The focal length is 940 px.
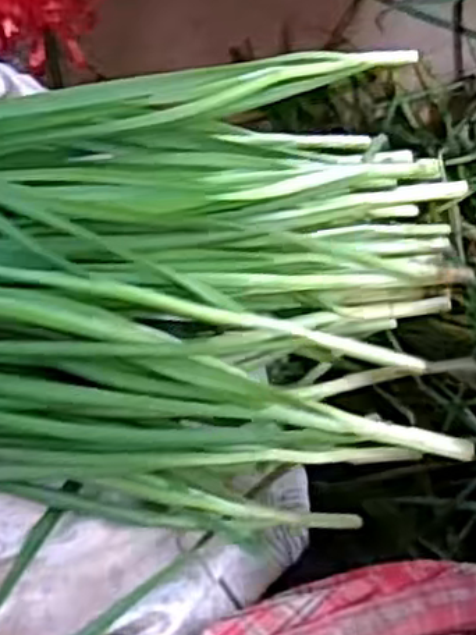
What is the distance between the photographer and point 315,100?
2.529ft

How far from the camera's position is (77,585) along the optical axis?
0.343m

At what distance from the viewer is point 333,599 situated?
35.3 cm

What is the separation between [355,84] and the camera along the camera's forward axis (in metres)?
0.782

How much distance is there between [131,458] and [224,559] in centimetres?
5.8

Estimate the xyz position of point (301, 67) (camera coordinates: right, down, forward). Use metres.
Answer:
(0.024, -0.095, 0.346)

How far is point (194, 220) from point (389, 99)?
51.2cm

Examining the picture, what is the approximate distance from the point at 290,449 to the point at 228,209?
0.098 meters

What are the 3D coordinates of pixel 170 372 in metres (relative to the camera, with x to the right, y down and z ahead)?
(-0.022, 0.017, 0.309)

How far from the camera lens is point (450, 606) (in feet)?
1.144

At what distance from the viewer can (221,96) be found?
33.7cm

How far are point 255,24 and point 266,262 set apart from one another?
0.529 metres

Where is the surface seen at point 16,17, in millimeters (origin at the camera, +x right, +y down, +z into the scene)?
(-125, -169, 513)

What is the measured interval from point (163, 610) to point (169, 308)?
0.366 ft

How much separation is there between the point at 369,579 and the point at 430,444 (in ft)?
0.210

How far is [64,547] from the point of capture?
13.16 inches

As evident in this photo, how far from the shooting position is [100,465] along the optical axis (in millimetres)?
338

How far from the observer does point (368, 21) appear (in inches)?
30.67
